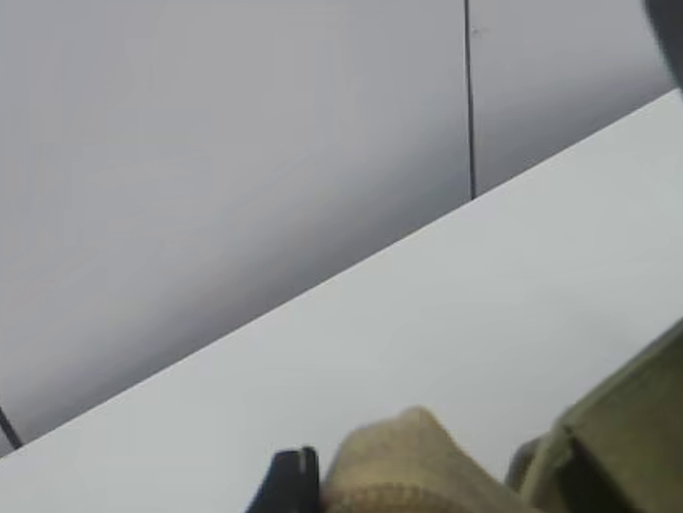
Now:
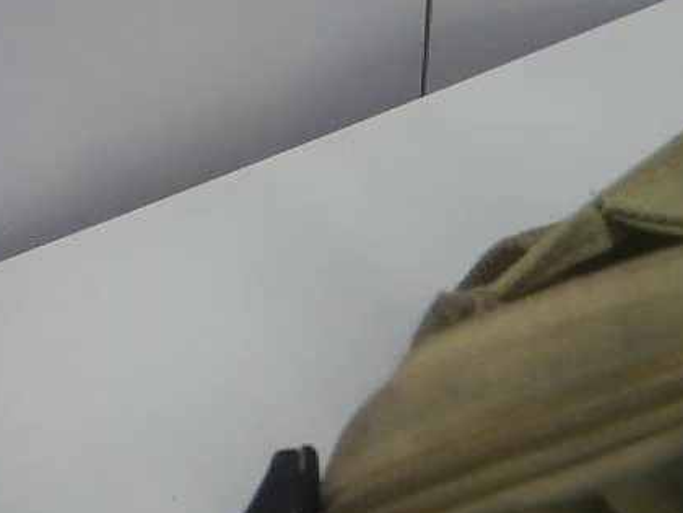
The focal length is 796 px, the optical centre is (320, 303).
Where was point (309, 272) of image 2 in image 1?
[371, 403]
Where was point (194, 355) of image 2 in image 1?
hidden
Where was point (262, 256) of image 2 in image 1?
[324, 390]
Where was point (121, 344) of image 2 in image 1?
[198, 497]
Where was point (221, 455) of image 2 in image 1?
out of view
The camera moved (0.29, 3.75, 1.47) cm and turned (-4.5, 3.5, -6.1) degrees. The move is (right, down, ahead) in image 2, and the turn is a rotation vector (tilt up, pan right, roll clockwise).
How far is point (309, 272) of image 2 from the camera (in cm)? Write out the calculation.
Match in image 1: (371, 403)
Lens distortion: small
With the camera's turn undone = (371, 403) rotated by (4.5, -3.5, 6.1) degrees = (315, 342)
Shift in y = 342 − 272 = 70 px
Pixels from centre = 342 − 303 = 39 px
Depth = (focal length × move down − pixels from centre × move ahead) / shift = (796 × 3.75 − 39 × 1.47) / 70 = (2985 − 57.33) / 70 = 2927.67 / 70 = 41.8 cm
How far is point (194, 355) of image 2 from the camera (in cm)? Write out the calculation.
Match in image 1: hidden, so can't triangulate
Estimated depth ≈ 38.1 cm
